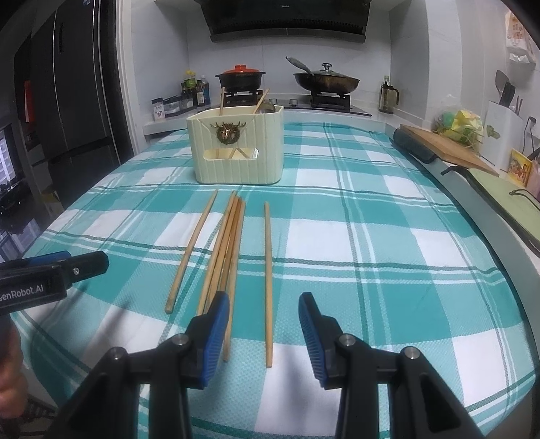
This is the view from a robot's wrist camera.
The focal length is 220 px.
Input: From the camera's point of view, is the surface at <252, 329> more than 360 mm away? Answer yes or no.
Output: no
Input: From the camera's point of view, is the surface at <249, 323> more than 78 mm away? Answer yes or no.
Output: yes
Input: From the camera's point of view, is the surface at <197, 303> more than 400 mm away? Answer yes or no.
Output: no
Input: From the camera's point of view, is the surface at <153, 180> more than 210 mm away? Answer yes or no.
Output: yes
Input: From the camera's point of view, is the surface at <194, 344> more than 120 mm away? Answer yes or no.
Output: no
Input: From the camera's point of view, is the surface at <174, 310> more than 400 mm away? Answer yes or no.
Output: no
